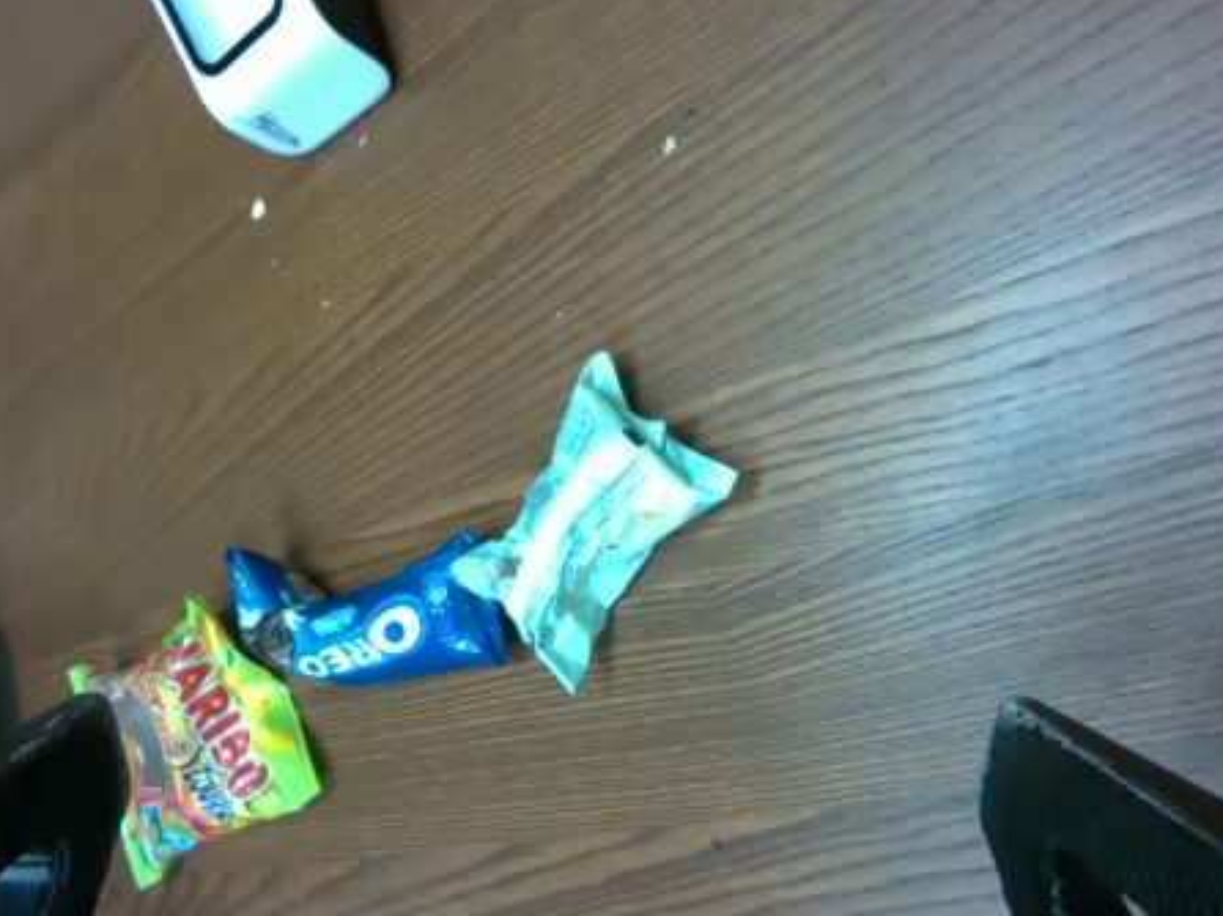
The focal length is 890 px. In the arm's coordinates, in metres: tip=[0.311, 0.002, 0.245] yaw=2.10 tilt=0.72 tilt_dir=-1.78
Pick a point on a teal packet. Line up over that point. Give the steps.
Teal packet: pixel (626, 486)
Where the gripper would land: (952, 540)
Gap right in the picture ~ -0.110 m
Gap up in the picture ~ 0.017 m
Picture right, in the arm's axes = (cos(yaw), sin(yaw)) = (cos(2.10), sin(2.10)) = (-0.505, 0.863)
Picture up, in the arm's axes = (-sin(yaw), cos(yaw)) = (-0.863, -0.505)
Move = gap right * picture right + gap up * picture up = -0.110 * (-0.505, 0.863) + 0.017 * (-0.863, -0.505) = (0.041, -0.104) m
Target = tip + move = (0.311, 0.002) + (0.041, -0.104) = (0.352, -0.102) m
Length of the move = sqrt(0.041**2 + (-0.104)**2) = 0.112 m
Lined up before moving (within 0.02 m)? 0.112 >= 0.02, so no
